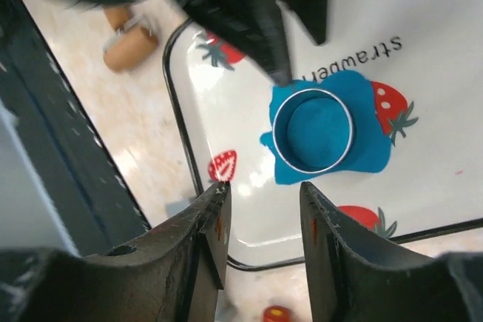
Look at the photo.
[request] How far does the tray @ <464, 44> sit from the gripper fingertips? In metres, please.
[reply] Approximately 0.221 m.
